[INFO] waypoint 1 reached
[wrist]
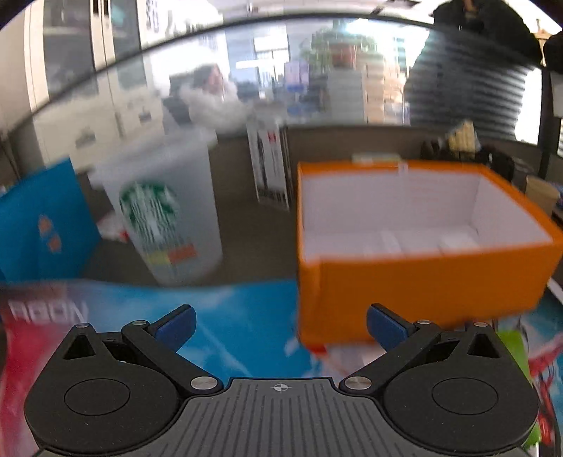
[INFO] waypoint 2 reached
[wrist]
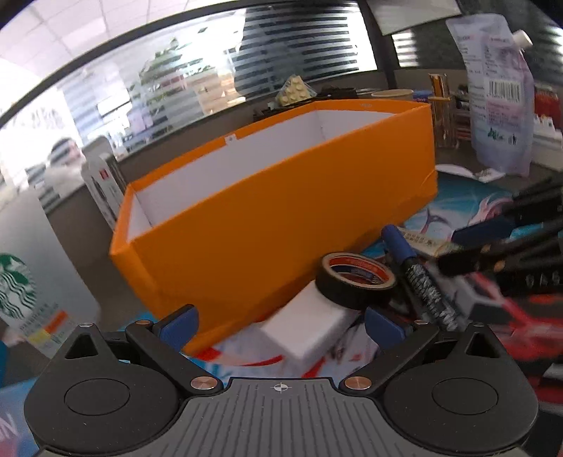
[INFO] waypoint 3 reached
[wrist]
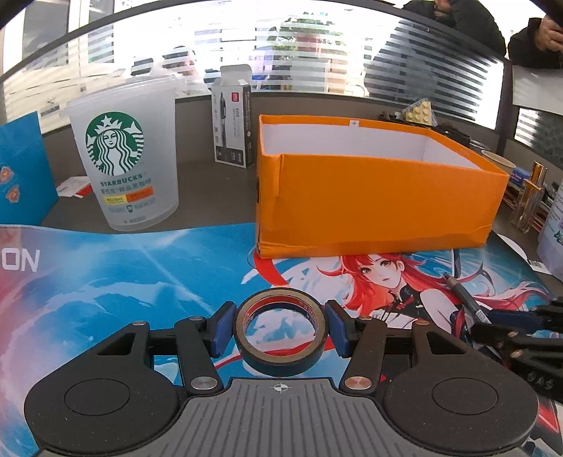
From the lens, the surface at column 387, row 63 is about 16in away.
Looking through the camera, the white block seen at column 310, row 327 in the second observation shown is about 6in away.
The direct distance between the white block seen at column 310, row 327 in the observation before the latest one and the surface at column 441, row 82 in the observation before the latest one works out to 15in.
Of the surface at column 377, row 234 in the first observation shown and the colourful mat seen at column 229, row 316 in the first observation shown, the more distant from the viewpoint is the surface at column 377, row 234 in the first observation shown.
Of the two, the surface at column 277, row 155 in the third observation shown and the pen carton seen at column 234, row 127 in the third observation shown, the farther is the pen carton seen at column 234, row 127 in the third observation shown.
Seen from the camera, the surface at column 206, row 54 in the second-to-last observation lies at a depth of 15in.
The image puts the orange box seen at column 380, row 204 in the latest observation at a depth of 9in.
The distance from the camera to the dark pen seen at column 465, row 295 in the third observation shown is 8in.
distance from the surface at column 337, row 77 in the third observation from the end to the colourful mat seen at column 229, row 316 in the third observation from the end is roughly 16in
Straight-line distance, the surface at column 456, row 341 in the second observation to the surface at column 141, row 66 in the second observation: 21in.
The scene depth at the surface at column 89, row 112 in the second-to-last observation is 13in.
